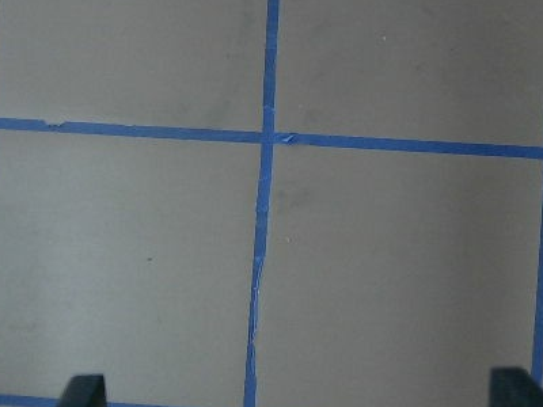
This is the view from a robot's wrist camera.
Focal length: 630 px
Prompt: Please compute the straight-line distance between the spot at (150, 98) and the spot at (340, 343). [inches] Digits only.
Response: 10.3

Prompt: Distance from the spot at (470, 22) to the spot at (394, 198) (inches)? Digits only.
Response: 6.3

Prompt: Straight-line distance, the spot at (368, 240) to the spot at (220, 156) (inches)? Digits only.
Response: 5.6

Prompt: please estimate depth for the spot at (220, 156)
[inches] Digits only.
Response: 20.9

Prompt: the depth at the spot at (368, 240) (inches)? Digits only.
Response: 21.2

Prompt: I want to know how far the spot at (340, 343) is from the camera. [inches] Digits only.
Response: 21.4

Prompt: distance camera the spot at (156, 53)
[inches] Digits only.
Response: 20.7

